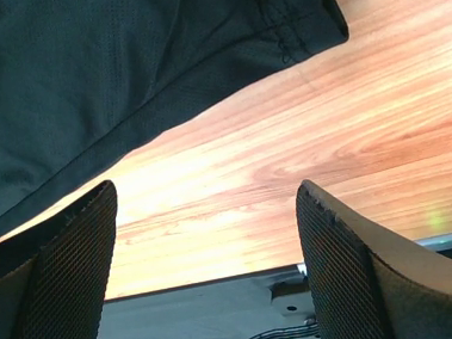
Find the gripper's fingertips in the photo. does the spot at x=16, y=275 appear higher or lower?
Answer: lower
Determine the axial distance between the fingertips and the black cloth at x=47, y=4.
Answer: roughly 2.1 in
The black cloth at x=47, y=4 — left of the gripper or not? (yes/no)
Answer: yes
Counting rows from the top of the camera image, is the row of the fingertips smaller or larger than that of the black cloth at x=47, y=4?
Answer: larger
